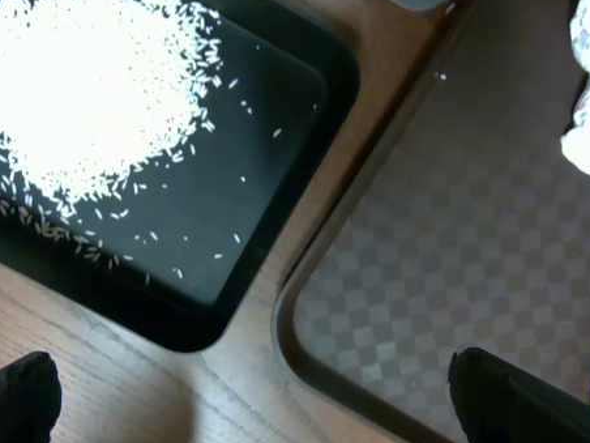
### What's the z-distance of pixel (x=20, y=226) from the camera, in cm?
24 cm

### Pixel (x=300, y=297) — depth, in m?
0.27 m

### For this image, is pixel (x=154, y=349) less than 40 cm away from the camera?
Yep

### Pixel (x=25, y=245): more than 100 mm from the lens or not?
Yep

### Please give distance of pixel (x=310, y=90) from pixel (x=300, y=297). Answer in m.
0.13 m

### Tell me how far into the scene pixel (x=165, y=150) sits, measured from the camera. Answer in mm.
248 mm

